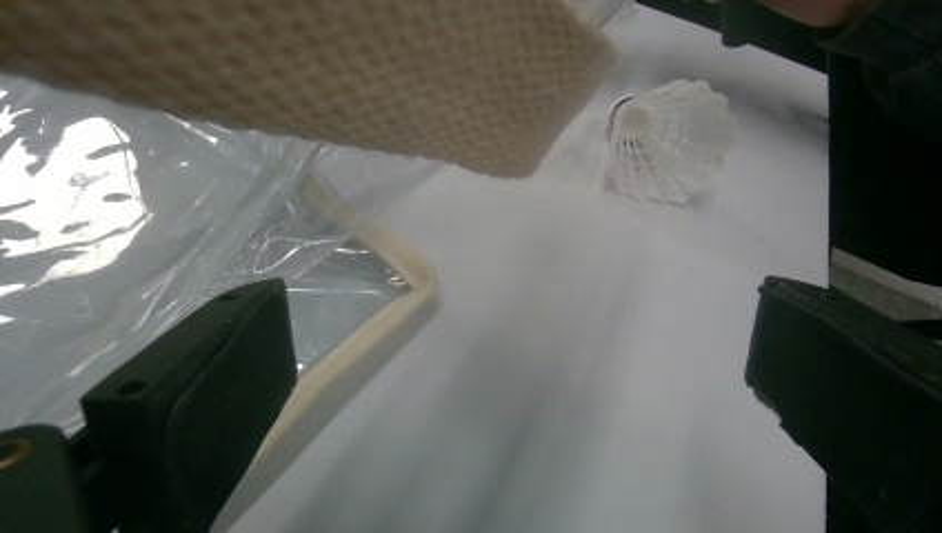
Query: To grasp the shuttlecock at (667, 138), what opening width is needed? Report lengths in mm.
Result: ~70mm
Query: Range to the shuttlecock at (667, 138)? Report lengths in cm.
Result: ~27.3cm
